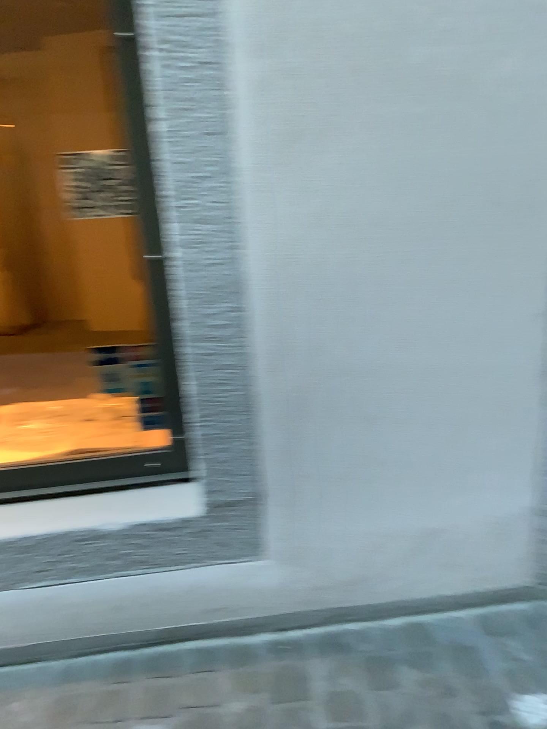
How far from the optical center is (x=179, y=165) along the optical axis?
1272 mm

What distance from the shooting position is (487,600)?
5.46ft

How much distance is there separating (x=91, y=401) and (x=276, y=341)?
33.6 inches

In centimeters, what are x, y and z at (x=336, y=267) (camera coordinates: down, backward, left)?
(-20, -136, -14)

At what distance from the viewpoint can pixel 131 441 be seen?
5.46 feet

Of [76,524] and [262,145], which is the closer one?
[262,145]

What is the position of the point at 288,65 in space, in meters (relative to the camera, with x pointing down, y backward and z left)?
(-0.59, -1.23, -0.03)

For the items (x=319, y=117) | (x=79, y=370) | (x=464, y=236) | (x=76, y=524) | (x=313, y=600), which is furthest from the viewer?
(x=79, y=370)

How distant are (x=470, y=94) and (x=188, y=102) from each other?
0.59 m

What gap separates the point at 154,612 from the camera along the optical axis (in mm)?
1564

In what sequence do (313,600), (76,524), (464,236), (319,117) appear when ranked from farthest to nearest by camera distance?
(313,600), (76,524), (464,236), (319,117)

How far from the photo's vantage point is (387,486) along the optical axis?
1.53 m

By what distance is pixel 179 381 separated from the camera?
147 centimetres

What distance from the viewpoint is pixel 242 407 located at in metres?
1.44

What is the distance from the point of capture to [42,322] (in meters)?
4.36

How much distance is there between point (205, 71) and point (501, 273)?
788mm

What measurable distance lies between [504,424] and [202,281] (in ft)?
2.72

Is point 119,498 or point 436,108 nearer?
point 436,108

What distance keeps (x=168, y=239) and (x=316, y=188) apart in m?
0.35

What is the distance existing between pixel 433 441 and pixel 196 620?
0.77m

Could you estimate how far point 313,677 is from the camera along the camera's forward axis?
1.47 m

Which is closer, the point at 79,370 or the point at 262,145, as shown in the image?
the point at 262,145

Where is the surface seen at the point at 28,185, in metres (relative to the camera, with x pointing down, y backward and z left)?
(-1.15, -4.08, 1.64)
